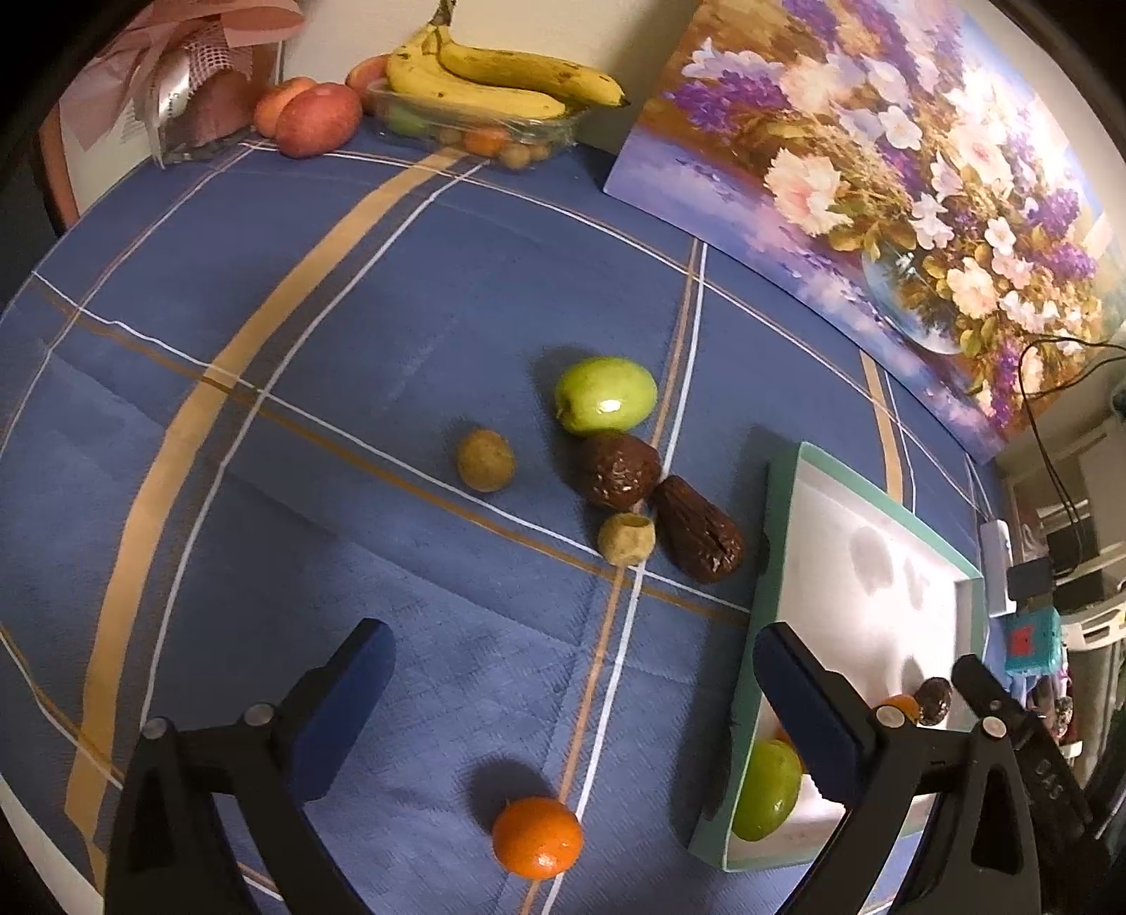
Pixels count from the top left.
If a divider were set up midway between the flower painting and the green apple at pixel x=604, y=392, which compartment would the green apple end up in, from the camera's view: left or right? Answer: left
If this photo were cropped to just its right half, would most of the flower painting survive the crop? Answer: yes
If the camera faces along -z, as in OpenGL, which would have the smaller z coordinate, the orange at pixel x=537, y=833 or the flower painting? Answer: the flower painting
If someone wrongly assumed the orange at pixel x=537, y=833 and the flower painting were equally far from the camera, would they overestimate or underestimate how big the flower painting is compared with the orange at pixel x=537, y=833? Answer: underestimate
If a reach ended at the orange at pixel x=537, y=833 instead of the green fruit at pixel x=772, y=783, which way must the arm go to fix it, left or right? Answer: right
